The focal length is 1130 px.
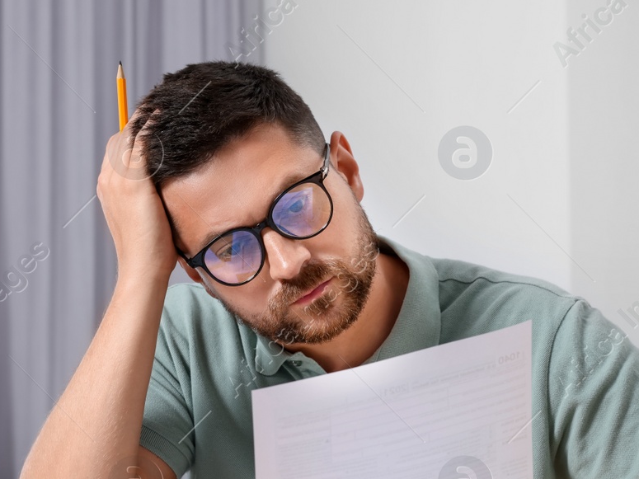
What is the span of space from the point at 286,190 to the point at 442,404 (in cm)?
45

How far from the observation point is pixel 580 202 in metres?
3.20

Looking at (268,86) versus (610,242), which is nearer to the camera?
(268,86)

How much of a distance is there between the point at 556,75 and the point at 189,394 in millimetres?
2054

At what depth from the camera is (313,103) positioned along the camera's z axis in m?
3.80

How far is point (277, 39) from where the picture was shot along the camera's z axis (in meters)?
3.93

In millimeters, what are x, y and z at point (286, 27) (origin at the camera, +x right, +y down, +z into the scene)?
(-113, -717, 3914)

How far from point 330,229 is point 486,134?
2121mm

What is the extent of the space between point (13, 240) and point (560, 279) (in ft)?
5.15

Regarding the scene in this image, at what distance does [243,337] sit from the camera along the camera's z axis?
4.84ft

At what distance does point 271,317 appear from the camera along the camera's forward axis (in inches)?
52.1

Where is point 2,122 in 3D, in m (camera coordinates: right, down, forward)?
(-0.93, -0.34, 3.34)

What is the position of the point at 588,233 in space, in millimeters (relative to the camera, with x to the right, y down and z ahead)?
(757, -15, 3219)

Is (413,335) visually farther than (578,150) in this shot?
No

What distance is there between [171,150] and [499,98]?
2155 millimetres

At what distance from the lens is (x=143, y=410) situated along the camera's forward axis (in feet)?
4.44

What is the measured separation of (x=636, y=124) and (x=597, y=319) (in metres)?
2.15

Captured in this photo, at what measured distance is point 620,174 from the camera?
3355 mm

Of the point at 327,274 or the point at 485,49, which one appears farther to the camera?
the point at 485,49

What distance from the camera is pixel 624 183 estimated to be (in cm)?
337

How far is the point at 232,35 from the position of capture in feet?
12.5
